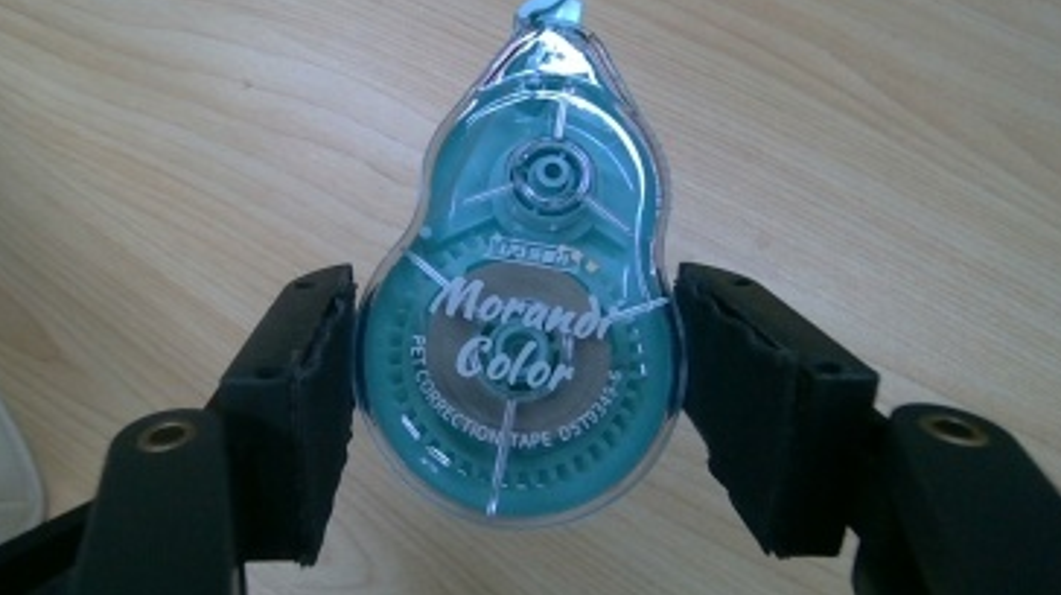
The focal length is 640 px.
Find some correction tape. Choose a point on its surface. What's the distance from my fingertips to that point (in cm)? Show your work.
Where the fingertips would meet: at (509, 299), depth ≈ 11.2 cm
Correction tape: at (523, 380), depth ≈ 8.5 cm
Ahead = object depth - fingertip depth = 8.5 - 11.2 = -2.7 cm
Right of the fingertips ≈ 0.0 cm
Down from the fingertips ≈ 0.9 cm
Distance = sqrt(ahead^2 + right^2 + down^2) = sqrt((-2.7)^2 + 0.0^2 + 0.9^2) = 2.8 cm
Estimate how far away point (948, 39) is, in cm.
24.0
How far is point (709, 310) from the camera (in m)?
0.09
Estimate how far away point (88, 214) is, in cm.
21.5
